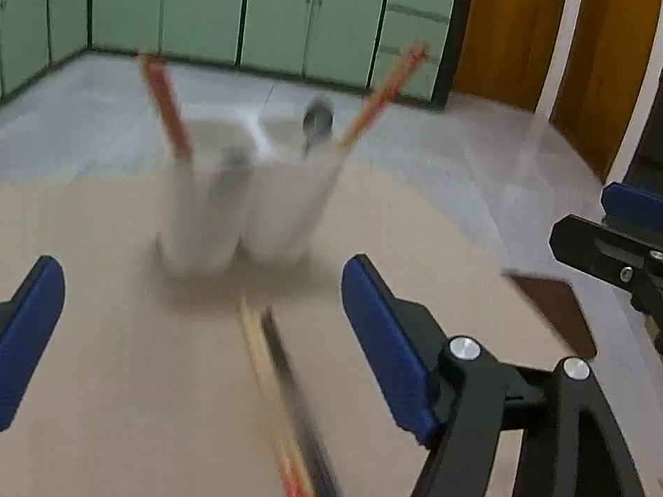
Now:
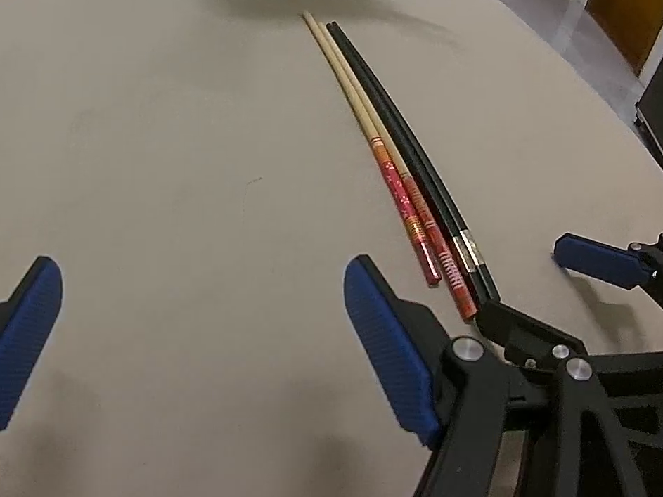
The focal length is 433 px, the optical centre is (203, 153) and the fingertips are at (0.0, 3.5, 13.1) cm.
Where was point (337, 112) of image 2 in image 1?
[254, 437]
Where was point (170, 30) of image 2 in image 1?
[106, 331]
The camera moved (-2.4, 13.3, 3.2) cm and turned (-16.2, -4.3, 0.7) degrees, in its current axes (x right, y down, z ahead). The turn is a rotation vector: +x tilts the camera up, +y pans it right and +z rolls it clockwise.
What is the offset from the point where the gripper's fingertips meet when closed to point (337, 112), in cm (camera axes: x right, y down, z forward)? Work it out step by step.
In image 1: (254, 437)
Lens distortion: too large to triangulate
Depth by eye ≈ 24.3 cm
Right of the camera ≈ 7.8 cm
Down from the camera ≈ -2.4 cm
Offset = (right, down, depth) - fingertips = (7.8, -2.4, 24.3) - (0.0, 3.5, 13.1) = (7.8, -5.9, 11.2) cm
Would the fingertips close on that exact spot? no
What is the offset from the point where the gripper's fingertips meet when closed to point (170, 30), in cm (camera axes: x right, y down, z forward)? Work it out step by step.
In image 1: (106, 331)
Lens distortion: too large to triangulate
Depth by eye ≈ 30.3 cm
Right of the camera ≈ -2.4 cm
Down from the camera ≈ -8.8 cm
Offset = (right, down, depth) - fingertips = (-2.4, -8.8, 30.3) - (0.0, 3.5, 13.1) = (-2.4, -12.3, 17.2) cm
Would the fingertips close on that exact spot? no
